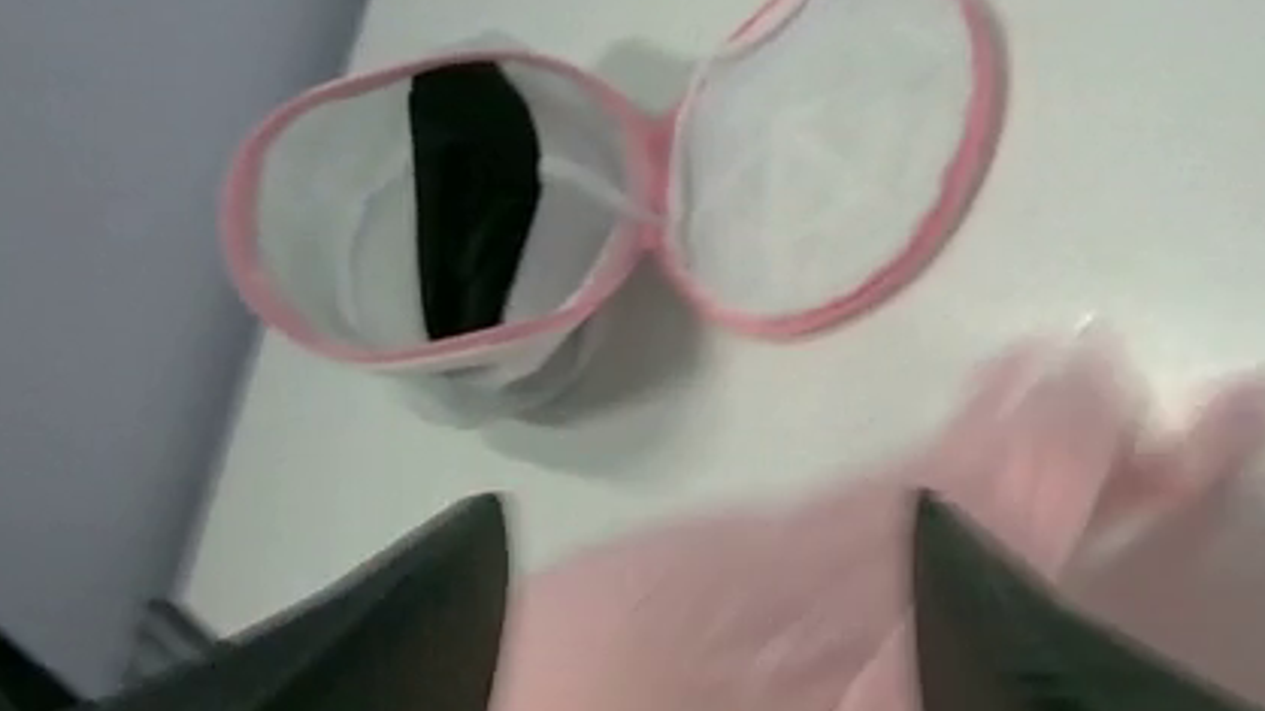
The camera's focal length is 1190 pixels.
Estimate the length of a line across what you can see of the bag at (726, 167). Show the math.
True size: about 29.8 cm
Edge pixels: (241, 295), (1000, 96)
Size in pixels = sqrt((1000 - 241)^2 + (295 - 96)^2) = 785 px
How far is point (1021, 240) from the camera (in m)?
0.402
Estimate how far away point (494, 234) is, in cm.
47.4
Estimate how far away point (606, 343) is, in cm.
54.3
